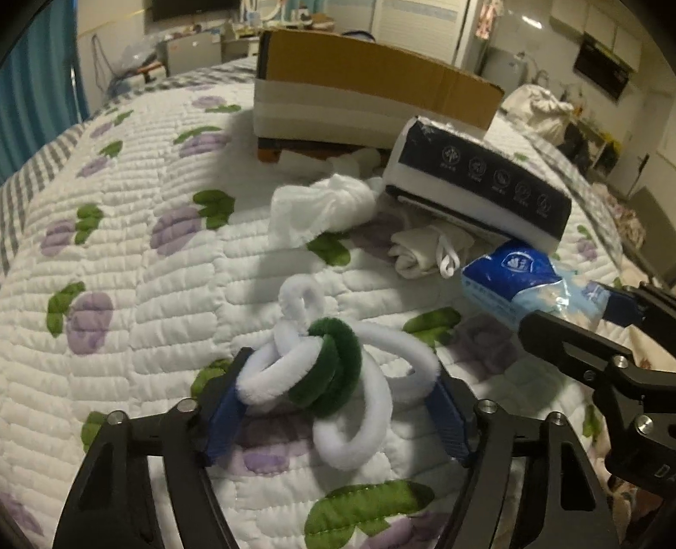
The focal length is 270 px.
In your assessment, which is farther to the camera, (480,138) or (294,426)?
(480,138)

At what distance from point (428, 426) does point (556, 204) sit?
0.451ft

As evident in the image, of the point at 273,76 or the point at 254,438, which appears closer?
the point at 254,438

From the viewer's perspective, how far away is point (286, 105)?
0.532 ft

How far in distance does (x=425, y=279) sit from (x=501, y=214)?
60mm

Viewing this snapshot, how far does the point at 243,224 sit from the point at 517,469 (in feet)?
0.663

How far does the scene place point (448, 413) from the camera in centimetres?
7.6

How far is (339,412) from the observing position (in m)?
0.096

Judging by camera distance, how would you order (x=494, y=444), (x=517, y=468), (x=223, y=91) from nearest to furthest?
(x=494, y=444)
(x=517, y=468)
(x=223, y=91)

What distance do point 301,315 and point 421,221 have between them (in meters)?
0.107

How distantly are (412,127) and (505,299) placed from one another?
0.099 m

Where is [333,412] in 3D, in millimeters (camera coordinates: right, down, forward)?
(-2, 52, 92)

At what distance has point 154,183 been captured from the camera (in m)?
0.180

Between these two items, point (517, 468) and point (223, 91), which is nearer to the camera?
point (517, 468)

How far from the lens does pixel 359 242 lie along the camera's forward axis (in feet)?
0.533

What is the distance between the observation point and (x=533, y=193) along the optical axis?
4.48 inches

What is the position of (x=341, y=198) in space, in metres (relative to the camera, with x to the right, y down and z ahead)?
(0.002, -0.041, 0.141)

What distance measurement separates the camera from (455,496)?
0.070 m

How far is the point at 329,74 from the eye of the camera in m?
0.147

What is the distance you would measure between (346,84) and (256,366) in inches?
7.26

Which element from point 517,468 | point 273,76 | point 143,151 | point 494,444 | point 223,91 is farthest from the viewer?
point 223,91

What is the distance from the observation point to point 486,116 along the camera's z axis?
18.8cm

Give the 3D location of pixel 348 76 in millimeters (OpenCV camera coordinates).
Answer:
(8, -139, 150)
